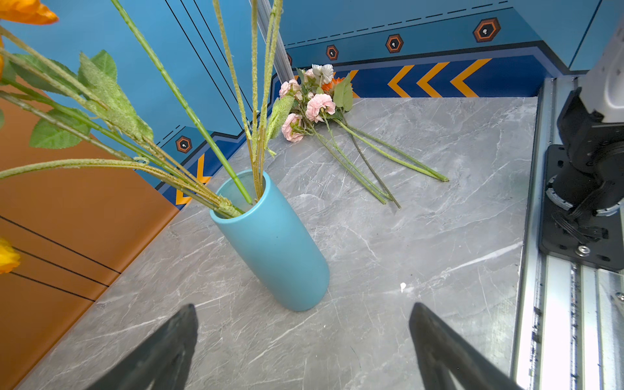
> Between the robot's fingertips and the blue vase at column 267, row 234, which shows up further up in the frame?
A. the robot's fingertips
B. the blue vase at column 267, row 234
B. the blue vase at column 267, row 234
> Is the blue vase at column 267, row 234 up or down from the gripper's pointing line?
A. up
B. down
B. down
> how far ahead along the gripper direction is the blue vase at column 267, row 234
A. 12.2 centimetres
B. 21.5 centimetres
A. 12.2 centimetres
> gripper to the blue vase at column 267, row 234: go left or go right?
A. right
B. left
B. left
